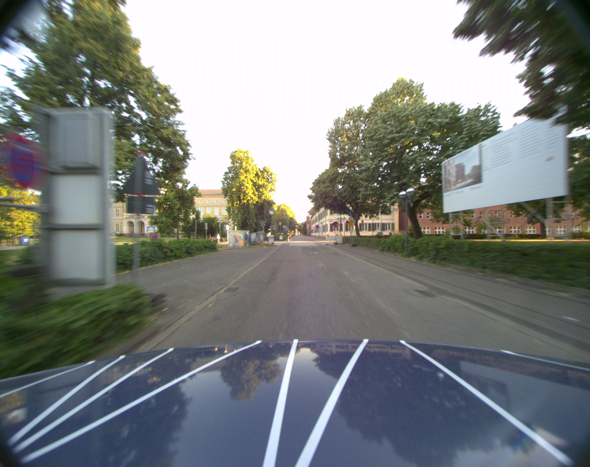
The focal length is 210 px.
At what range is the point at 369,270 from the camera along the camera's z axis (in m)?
9.54

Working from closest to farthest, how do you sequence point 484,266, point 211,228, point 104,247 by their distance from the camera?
point 104,247 → point 484,266 → point 211,228

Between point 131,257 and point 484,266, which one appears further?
point 484,266

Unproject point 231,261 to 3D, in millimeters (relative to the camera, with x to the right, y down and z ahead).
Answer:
(-3842, 1532, 12301)

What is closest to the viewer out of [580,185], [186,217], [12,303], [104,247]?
[12,303]

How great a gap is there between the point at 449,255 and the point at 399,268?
1.95 meters

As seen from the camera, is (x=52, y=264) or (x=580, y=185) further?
(x=580, y=185)

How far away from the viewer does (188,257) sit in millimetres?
12842

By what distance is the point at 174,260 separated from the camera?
11361mm

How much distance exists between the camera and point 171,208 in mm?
23810

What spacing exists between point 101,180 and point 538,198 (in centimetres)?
1070

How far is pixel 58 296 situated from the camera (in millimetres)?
2807

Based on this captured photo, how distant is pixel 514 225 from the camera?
4144cm

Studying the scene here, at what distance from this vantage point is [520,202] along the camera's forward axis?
6880mm

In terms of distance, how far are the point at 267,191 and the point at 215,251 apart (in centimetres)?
3249

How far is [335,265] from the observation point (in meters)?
10.9

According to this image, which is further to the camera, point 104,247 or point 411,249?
point 411,249

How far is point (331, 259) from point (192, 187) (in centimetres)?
2015

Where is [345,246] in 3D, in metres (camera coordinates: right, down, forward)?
(5.53, 1.20, 23.40)

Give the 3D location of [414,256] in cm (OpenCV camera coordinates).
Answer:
(641, 113, 1119)

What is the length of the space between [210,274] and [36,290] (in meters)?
5.72

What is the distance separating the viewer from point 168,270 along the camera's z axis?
363 inches

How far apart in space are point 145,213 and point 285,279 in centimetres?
492
